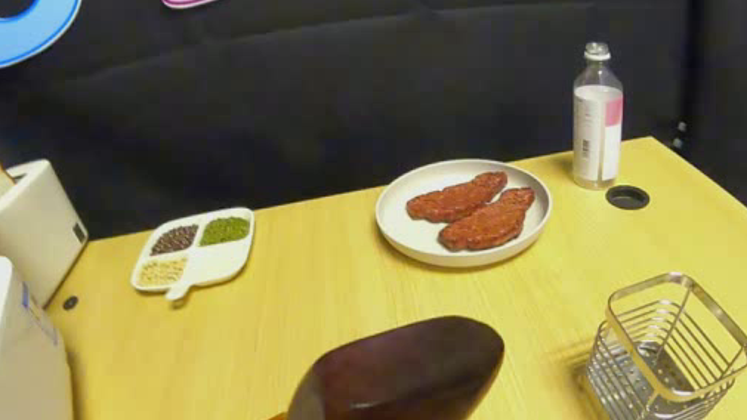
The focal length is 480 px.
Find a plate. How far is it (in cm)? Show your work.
Position in the image: (407, 232)
Edge pixels: (376, 212), (548, 212)
Span in pixels = 548 - 376 = 172 px
Actual span ~ 20.3 cm
Distance from the camera = focal length * actual span / span in pixels = 480 * 20.3 / 172 = 56.7 cm
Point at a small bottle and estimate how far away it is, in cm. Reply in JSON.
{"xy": [598, 89], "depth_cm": 47.6}
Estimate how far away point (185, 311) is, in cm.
49.6
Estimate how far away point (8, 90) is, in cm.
60.1
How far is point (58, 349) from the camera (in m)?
0.378
